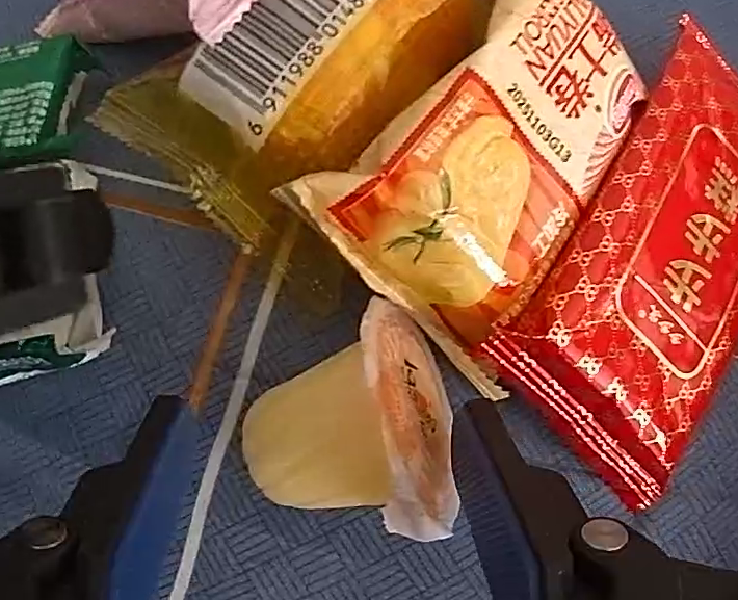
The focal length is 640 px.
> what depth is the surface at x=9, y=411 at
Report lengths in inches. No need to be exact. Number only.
6
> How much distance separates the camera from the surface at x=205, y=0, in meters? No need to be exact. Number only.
0.12
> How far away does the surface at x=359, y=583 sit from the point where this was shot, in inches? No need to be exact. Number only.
5
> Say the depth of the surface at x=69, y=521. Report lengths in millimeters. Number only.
79
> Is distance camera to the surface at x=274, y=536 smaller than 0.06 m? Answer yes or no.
No.
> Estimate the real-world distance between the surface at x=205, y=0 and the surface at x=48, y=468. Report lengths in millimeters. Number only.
120
